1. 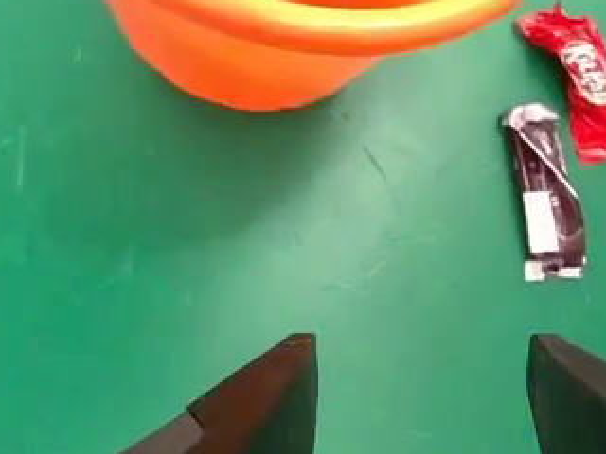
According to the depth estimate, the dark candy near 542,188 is 28.6 centimeters from the camera.
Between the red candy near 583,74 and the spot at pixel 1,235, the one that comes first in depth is the spot at pixel 1,235.
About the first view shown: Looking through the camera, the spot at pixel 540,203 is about 28.4 centimeters away.
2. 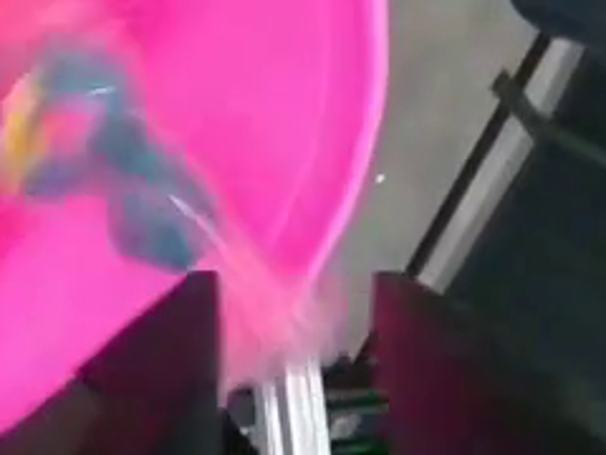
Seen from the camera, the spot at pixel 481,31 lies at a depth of 180.4 centimeters.
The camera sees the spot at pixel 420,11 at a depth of 166.4 centimeters.
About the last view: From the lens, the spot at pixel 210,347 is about 8.5 centimeters away.
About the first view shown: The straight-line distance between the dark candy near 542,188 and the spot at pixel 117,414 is 21.2 centimeters.
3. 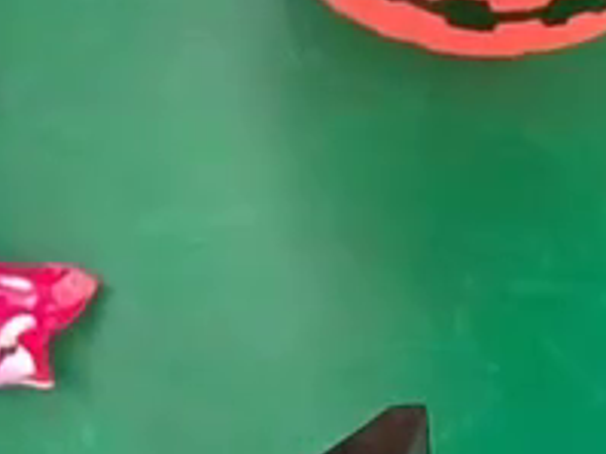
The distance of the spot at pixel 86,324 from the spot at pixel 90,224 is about 2.3 centimeters.
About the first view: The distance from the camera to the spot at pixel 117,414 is 24.4 centimeters.
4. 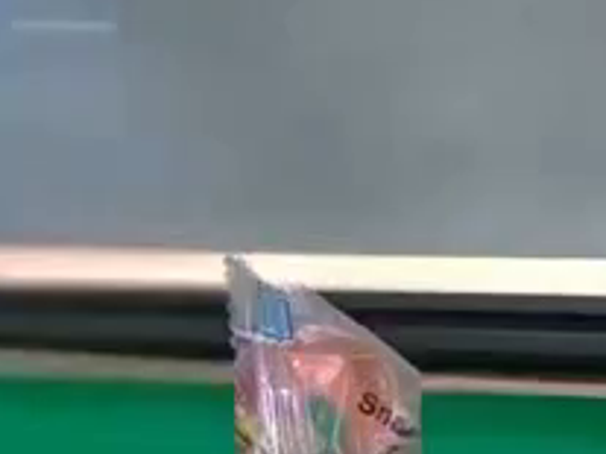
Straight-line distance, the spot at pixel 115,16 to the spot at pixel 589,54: 80.5 centimeters.
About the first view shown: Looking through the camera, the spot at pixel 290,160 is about 27.5 centimeters away.
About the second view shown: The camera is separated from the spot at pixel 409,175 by 193.3 centimeters.
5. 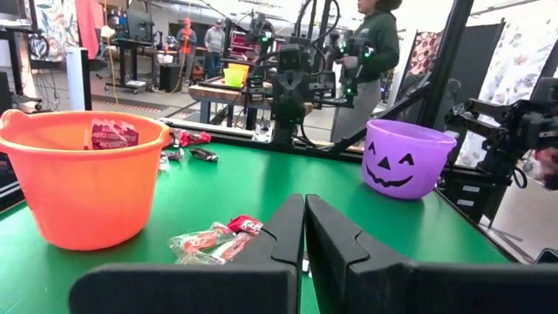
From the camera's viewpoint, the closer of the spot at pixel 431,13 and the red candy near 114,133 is the red candy near 114,133.
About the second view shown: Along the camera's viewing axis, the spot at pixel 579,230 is 194.5 centimeters out.
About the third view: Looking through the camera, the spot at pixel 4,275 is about 22.0 centimeters away.
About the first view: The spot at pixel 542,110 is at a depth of 29.7 centimeters.
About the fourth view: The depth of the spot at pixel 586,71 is 144.1 centimeters.
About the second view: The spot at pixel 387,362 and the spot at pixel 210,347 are 2.6 centimeters apart.
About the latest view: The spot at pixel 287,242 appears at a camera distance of 6.7 centimeters.
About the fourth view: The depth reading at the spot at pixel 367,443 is 10.7 centimeters.
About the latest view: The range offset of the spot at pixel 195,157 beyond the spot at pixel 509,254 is 19.5 centimeters.
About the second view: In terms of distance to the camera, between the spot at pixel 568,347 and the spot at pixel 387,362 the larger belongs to the spot at pixel 568,347.
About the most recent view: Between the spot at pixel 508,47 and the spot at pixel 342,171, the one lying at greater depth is the spot at pixel 508,47.
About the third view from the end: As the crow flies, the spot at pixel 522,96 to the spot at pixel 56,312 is 11.2 centimeters.
